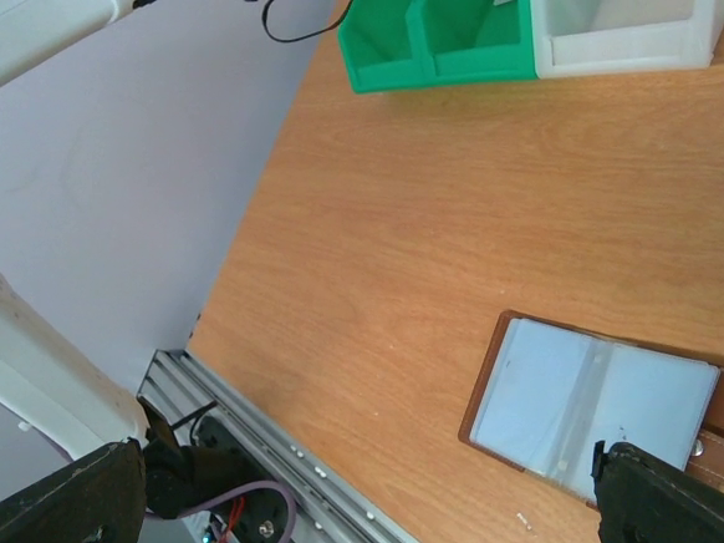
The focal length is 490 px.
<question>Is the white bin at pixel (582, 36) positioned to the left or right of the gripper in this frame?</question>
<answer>right</answer>
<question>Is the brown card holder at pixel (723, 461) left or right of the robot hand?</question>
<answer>right</answer>
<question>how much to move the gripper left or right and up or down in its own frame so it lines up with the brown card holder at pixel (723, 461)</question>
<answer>right 18.3 cm, down 11.3 cm</answer>
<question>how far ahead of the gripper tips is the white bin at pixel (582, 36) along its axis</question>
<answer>32.4 cm</answer>
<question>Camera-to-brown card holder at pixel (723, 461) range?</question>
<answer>24.9 cm</answer>
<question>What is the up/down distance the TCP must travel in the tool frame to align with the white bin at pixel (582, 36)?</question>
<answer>up 8.8 cm</answer>
